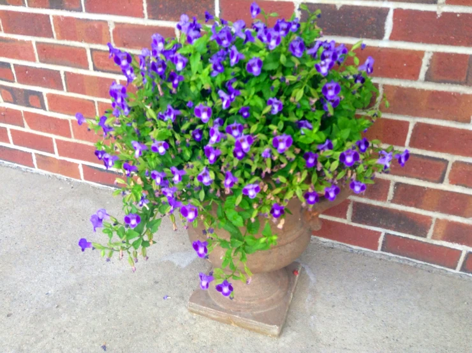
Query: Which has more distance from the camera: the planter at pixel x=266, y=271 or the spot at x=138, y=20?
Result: I think the spot at x=138, y=20.
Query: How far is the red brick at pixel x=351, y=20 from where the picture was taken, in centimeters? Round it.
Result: Approximately 144 cm.
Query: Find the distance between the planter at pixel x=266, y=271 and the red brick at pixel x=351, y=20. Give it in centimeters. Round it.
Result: 56 cm
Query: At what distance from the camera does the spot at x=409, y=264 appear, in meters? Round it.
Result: The camera is 1.63 m from the spot at x=409, y=264.
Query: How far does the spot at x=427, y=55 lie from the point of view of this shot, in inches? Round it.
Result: 56 in.
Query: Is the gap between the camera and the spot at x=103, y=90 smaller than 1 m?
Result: no
